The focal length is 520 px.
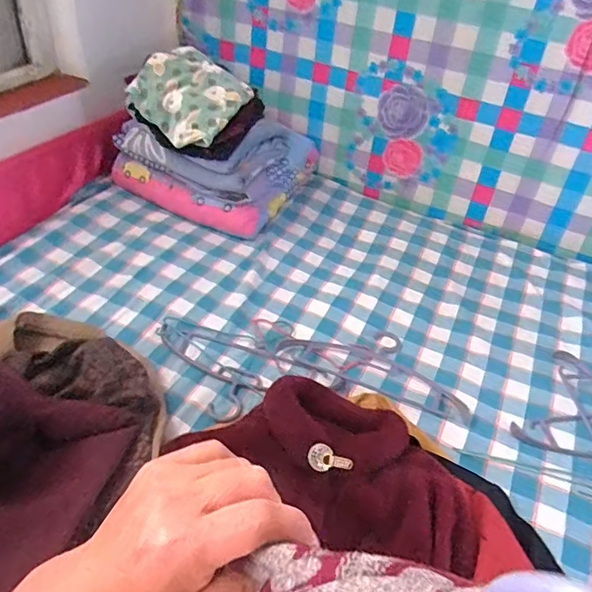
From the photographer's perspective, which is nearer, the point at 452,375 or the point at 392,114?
the point at 452,375

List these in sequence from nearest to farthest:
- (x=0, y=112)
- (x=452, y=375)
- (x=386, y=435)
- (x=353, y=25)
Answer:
(x=386, y=435) < (x=452, y=375) < (x=0, y=112) < (x=353, y=25)

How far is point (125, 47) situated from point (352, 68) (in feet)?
2.098

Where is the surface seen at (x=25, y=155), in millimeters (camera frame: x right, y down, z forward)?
(-662, -344, 1285)

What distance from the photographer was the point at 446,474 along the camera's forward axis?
0.840 metres

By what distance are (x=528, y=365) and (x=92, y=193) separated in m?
1.173

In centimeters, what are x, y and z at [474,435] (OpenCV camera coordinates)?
(32.7, 25.6, 96.3)

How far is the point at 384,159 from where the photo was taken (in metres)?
1.486

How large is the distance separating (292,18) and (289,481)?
1181 millimetres

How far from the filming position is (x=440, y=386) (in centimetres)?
104.6

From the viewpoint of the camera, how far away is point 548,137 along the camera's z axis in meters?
1.268

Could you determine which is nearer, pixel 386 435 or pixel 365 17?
pixel 386 435

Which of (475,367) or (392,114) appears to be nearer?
(475,367)

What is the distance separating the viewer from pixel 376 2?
1.271 meters

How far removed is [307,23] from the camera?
1390 mm

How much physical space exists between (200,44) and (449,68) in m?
0.738

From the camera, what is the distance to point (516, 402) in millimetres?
1030

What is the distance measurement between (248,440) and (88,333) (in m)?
0.426

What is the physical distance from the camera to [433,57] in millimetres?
1294

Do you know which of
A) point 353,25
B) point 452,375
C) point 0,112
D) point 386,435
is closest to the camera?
point 386,435

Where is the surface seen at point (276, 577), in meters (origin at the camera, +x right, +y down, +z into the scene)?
(-0.008, 0.120, 0.223)

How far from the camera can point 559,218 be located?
1.359 m

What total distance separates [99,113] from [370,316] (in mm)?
981
